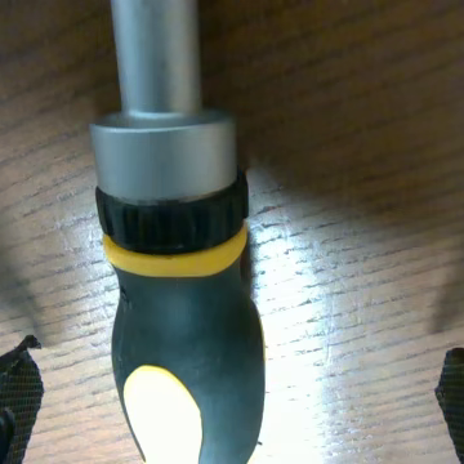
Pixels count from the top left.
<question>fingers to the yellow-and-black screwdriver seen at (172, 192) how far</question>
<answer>5.6 centimetres</answer>
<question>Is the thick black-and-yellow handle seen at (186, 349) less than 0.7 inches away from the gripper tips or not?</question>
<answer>No</answer>
